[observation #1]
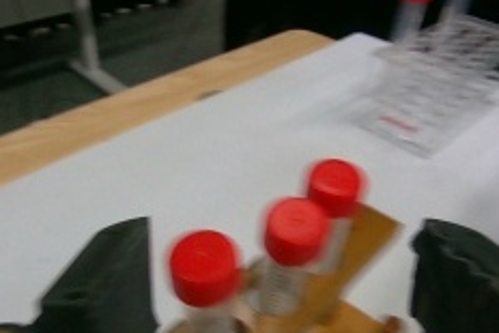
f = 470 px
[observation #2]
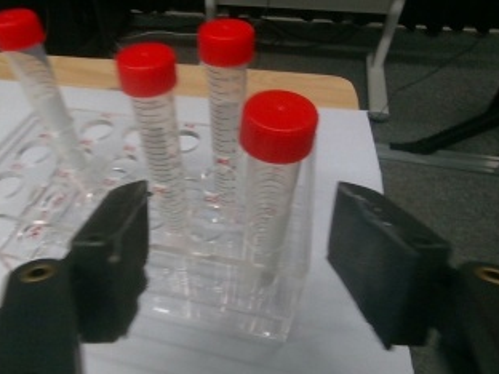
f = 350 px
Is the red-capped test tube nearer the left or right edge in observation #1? right
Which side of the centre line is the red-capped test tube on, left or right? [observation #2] left
